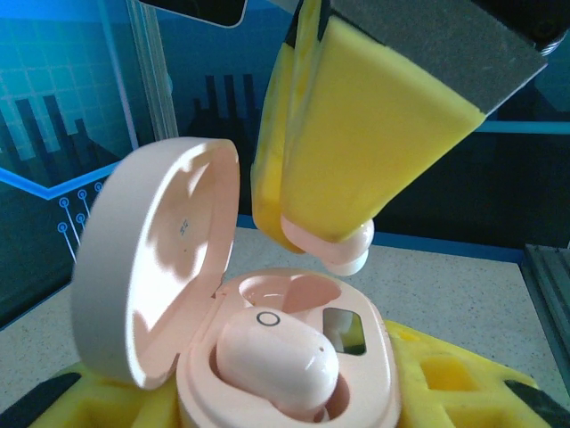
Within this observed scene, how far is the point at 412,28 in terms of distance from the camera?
0.202 feet

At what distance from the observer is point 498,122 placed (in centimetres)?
54.1

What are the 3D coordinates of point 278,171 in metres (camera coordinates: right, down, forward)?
(-0.002, -0.010, 0.083)

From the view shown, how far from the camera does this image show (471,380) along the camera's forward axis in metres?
0.062

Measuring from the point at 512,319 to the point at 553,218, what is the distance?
0.755 ft

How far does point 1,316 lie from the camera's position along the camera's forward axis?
516 millimetres

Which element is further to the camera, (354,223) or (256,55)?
(256,55)

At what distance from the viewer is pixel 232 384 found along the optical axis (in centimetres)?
5.9

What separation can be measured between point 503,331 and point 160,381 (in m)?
0.490

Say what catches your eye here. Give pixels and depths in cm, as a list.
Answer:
- case (380, 386): 6.0 cm

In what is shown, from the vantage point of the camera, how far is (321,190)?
0.067 meters

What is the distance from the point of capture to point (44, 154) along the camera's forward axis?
0.551 metres

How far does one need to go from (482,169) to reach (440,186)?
0.233 feet

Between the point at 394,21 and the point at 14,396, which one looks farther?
the point at 14,396

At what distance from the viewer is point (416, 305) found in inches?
19.07

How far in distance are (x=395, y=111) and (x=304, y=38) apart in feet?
0.104

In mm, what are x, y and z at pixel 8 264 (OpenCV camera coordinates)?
(-418, 77, 518)

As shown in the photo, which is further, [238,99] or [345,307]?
[238,99]
